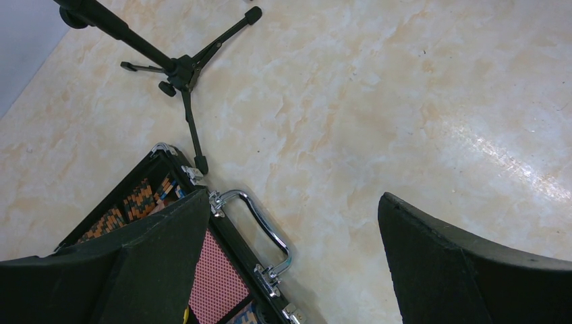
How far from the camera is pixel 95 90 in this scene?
0.434m

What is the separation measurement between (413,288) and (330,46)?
290mm

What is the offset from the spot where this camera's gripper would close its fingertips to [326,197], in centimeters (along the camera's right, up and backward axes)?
(3.7, -1.8, -15.5)

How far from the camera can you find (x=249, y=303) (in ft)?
0.888

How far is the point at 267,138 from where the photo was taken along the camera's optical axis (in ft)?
1.103

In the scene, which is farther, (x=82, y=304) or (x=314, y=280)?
(x=314, y=280)

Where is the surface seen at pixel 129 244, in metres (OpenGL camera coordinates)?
(-0.045, -0.023, -0.081)

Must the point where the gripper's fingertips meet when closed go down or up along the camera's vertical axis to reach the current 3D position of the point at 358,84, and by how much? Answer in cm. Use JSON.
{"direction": "up", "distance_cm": 10.4}

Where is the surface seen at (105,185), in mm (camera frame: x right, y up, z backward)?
(-254, -32, -396)

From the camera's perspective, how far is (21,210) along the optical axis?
43.6 centimetres

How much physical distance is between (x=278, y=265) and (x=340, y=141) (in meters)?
0.142

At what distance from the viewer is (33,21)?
46.5 cm

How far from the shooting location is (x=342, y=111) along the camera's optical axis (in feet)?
1.033

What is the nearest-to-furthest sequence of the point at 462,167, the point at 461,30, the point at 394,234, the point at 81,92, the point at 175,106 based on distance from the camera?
the point at 394,234
the point at 462,167
the point at 461,30
the point at 175,106
the point at 81,92

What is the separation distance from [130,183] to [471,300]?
1.178 feet

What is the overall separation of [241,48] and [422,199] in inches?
10.83

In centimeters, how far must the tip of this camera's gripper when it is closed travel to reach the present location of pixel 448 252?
8.2

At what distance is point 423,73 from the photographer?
0.973 feet

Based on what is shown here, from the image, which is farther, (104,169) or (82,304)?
(104,169)

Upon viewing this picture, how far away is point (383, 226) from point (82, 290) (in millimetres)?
119

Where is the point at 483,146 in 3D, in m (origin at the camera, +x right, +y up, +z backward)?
(0.180, 0.014, -0.269)

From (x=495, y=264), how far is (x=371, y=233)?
231 mm

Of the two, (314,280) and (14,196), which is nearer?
(314,280)

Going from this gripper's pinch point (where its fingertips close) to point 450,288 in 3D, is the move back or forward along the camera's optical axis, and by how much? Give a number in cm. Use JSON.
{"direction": "back", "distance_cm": 6.9}

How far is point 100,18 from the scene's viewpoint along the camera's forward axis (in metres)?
0.246

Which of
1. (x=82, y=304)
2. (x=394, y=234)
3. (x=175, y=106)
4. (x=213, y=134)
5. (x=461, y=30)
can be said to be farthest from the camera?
(x=175, y=106)

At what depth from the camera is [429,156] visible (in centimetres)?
28.2
